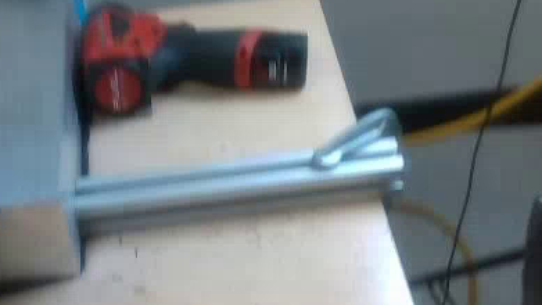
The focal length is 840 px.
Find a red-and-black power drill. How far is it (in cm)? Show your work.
Pixel: (136, 54)
Edge pixels: (83, 54), (298, 88)
Apparent size = sqrt((298 - 83)^2 + (88 - 54)^2) = 218 px
True size ≈ 18.2 cm
Depth = focal length * true size / apparent size = 840 * 18.2 / 218 = 70.1 cm
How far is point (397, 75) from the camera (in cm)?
152.0
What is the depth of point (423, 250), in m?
1.61
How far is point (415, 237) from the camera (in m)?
1.63
